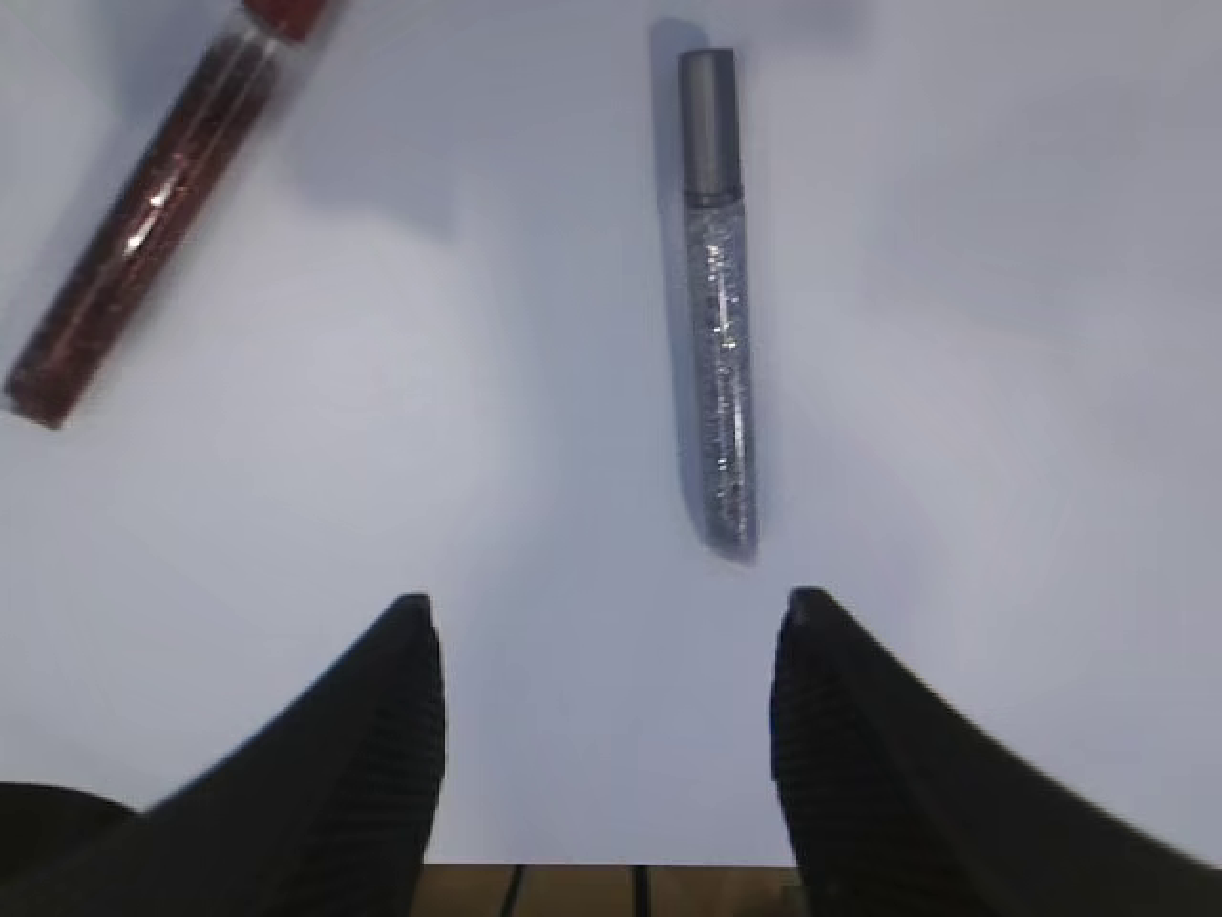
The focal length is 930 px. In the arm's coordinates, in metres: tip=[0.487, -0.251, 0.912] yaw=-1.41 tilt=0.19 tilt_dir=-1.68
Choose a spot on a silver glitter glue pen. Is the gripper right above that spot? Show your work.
Silver glitter glue pen: at (716, 295)
Going straight down, the gripper lands at: (506, 304)
Gap right in the picture ≈ 0.049 m
Gap up in the picture ≈ 0.003 m
Picture right, in the arm's axes = (cos(yaw), sin(yaw)) = (cos(-1.41), sin(-1.41)) = (0.160, -0.987)
Picture up, in the arm's axes = (-sin(yaw), cos(yaw)) = (0.987, 0.160)
Move = gap right × picture right + gap up × picture up = 0.049 × (0.160, -0.987) + 0.003 × (0.987, 0.160) = (0.011, -0.048) m
Goal = tip + move = (0.487, -0.251) + (0.011, -0.048) = (0.498, -0.299) m
Length of the move = √(0.011² + (-0.048)²) = 0.049 m
Lined up (within 0.02 m)? 0.049 ≥ 0.02, so no
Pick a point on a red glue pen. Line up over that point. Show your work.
Red glue pen: at (155, 213)
Going straight down, the gripper lands at: (506, 304)
Gap right in the picture ≈ -0.070 m
Gap up in the picture ≈ 0.028 m
Picture right, in the arm's axes = (cos(yaw), sin(yaw)) = (cos(-1.41), sin(-1.41)) = (0.160, -0.987)
Picture up, in the arm's axes = (-sin(yaw), cos(yaw)) = (0.987, 0.160)
Move = gap right × picture right + gap up × picture up = -0.070 × (0.160, -0.987) + 0.028 × (0.987, 0.160) = (0.016, 0.074) m
Goal = tip + move = (0.487, -0.251) + (0.016, 0.074) = (0.503, -0.177) m
Length of the move = √(0.016² + 0.074²) = 0.076 m
Already lined up (within 0.02 m)? 0.076 ≥ 0.02, so no
